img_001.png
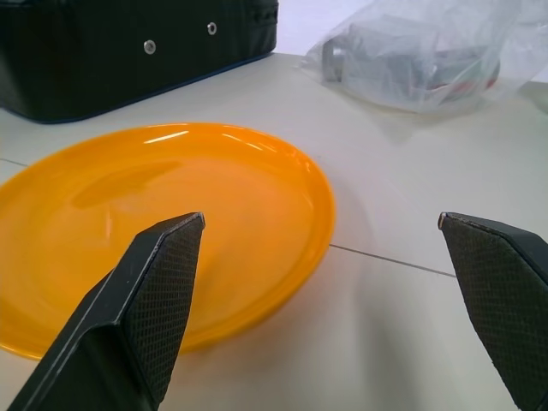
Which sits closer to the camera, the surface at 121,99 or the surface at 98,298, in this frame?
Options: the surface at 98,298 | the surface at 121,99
the surface at 98,298
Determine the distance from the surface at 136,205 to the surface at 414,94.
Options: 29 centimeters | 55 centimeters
29 centimeters
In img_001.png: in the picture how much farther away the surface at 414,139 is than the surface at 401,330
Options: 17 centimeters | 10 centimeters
17 centimeters
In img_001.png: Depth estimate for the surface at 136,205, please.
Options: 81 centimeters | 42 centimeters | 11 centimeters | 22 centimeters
22 centimeters
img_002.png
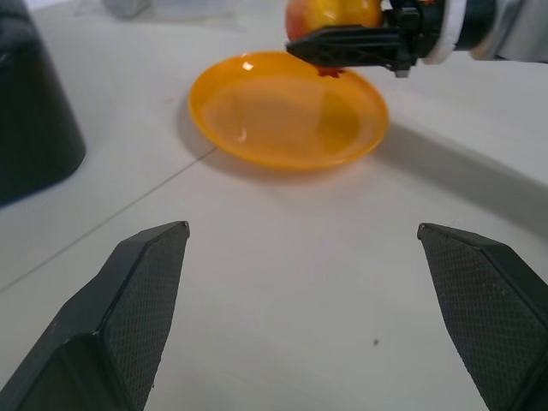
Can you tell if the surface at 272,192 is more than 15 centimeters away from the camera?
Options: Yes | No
Yes
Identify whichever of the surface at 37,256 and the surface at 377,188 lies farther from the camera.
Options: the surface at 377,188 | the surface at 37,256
the surface at 377,188
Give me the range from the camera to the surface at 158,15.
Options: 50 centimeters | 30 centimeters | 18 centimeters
50 centimeters
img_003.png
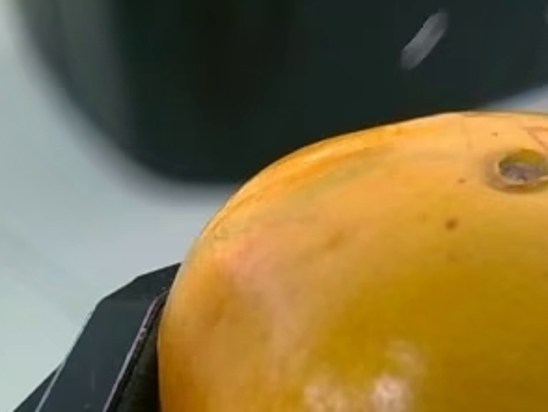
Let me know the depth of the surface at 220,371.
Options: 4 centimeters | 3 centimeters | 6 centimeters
6 centimeters
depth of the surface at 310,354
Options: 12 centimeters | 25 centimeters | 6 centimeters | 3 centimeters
6 centimeters
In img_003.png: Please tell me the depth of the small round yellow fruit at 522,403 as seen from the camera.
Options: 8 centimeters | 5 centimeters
5 centimeters
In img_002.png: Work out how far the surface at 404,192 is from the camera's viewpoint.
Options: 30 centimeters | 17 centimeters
30 centimeters
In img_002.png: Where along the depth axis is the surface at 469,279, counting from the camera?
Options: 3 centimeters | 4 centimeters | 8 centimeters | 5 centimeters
8 centimeters
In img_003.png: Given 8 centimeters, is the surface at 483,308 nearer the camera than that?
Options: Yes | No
Yes
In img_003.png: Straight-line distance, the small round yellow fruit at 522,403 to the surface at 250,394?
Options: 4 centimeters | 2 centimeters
2 centimeters
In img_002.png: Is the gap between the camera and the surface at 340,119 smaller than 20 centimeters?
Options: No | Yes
No
